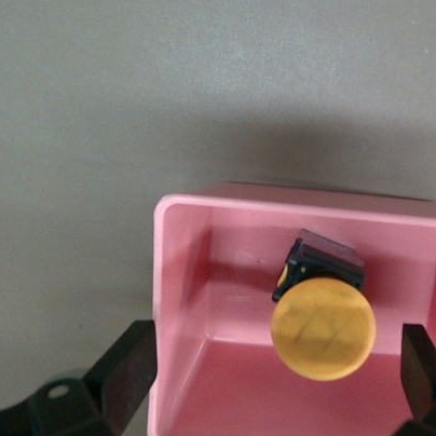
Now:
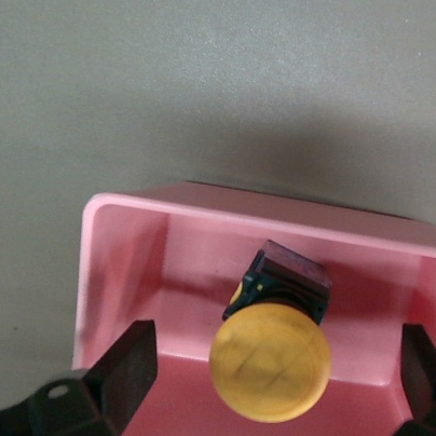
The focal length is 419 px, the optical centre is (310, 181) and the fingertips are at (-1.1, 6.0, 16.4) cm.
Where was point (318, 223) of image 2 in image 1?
[349, 207]
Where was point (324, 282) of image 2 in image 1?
[357, 262]
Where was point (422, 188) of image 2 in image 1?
out of view
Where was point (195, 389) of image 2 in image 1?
[250, 368]
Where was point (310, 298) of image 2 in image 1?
[348, 275]
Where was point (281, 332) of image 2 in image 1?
[331, 301]
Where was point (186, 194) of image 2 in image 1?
[234, 192]
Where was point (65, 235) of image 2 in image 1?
[119, 239]
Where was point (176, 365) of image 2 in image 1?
[229, 349]
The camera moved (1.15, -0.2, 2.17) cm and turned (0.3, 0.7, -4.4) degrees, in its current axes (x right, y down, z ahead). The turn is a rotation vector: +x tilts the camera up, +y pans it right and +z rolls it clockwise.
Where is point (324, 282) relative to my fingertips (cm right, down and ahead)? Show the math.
Same point in image 1: (357, 262)
Lens distortion: small
With the camera's turn undone = (357, 262) rotated by (-0.3, -0.7, 4.4) degrees = (345, 267)
Shift in x = 345 - 324 = 21 px
Pixels from centre = 345 - 310 = 35 px
Depth = (focal length * move right - pixels from centre * move ahead) / shift = (419 * 1.15 - 35 * 2.17) / 21 = (481.85 - 75.95) / 21 = 405.9 / 21 = 19.3 cm
Right of the camera = (x - centre x) * depth / focal length = (324 - 310) * 19.3 / 419 = 0.6 cm
Down from the camera = (y - centre y) * depth / focal length = (282 - 181) * 19.3 / 419 = 4.7 cm
From the fingertips = (right, down, depth) - fingertips = (0.6, 4.7, 19.3) - (-1.1, 6.0, 16.4) = (1.7, -1.3, 2.9) cm
Between the fingers? no
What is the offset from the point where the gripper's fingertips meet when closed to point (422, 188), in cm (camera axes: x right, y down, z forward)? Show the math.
Same point in image 1: out of view, so can't triangulate
Depth by eye ≈ 20.6 cm
Right of the camera = (x - centre x) * depth / focal length = (422 - 310) * 20.6 / 419 = 5.5 cm
Down from the camera = (y - centre y) * depth / focal length = (188 - 181) * 20.6 / 419 = 0.3 cm
From the fingertips = (right, down, depth) - fingertips = (5.5, 0.3, 20.6) - (-1.1, 6.0, 16.4) = (6.6, -5.7, 4.2) cm
Between the fingers? no
